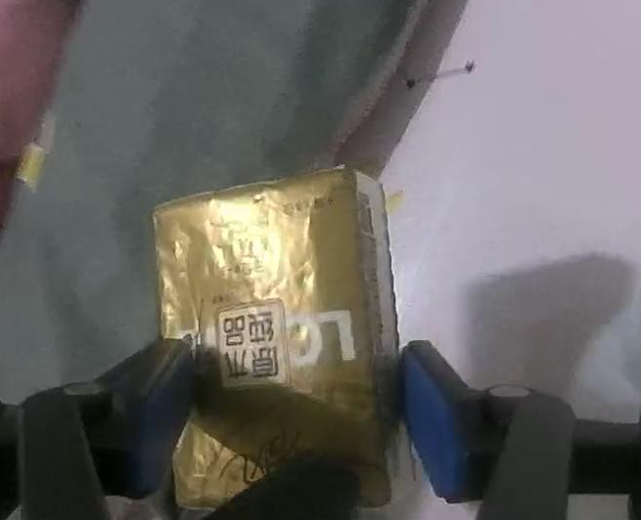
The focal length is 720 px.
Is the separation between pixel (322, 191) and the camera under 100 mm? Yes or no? No.
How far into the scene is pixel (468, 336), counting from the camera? 247 mm.
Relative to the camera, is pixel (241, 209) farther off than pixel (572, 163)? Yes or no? No.
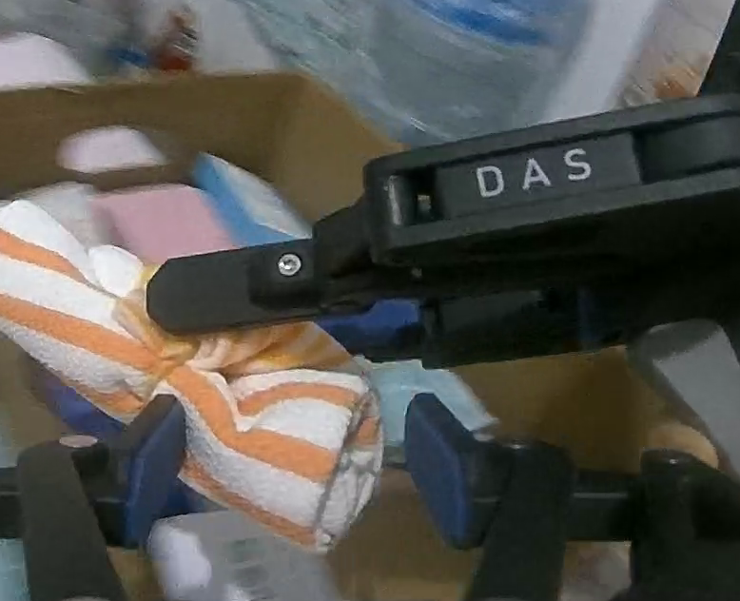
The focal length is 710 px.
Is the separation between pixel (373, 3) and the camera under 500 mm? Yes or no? No.
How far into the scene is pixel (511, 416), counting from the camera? 442 mm.
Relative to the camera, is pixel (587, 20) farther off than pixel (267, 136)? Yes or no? Yes.
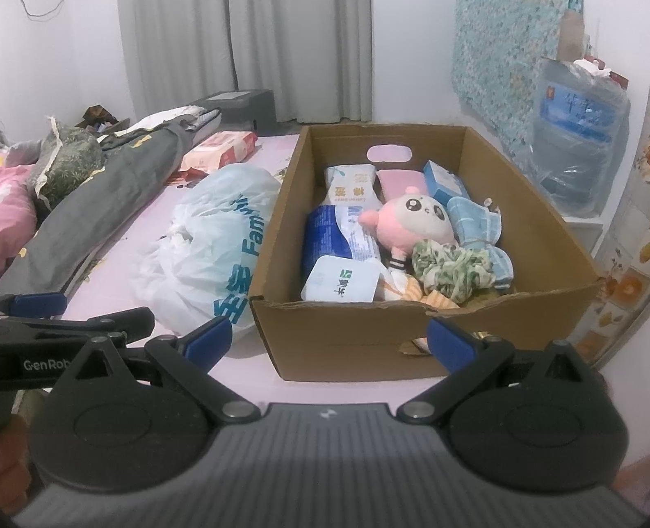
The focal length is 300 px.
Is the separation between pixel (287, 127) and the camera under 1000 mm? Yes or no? No.
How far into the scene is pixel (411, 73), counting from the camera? 1799 mm.
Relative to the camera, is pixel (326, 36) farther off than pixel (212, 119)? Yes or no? Yes.
